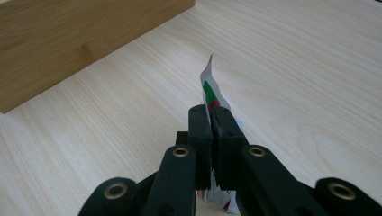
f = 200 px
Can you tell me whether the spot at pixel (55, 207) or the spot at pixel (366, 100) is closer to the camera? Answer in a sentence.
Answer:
The spot at pixel (55, 207) sits closer.
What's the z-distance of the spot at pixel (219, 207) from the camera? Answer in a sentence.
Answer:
It's 0.111 m away.
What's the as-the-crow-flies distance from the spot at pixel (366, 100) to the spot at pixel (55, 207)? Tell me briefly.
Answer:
~0.262 m
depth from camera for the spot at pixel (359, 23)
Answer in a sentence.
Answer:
That's 0.231 m.
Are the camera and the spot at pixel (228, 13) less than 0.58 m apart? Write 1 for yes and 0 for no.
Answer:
1
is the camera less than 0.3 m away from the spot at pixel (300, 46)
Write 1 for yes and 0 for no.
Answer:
1
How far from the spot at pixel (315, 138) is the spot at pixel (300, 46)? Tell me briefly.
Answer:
Looks like 0.106 m.
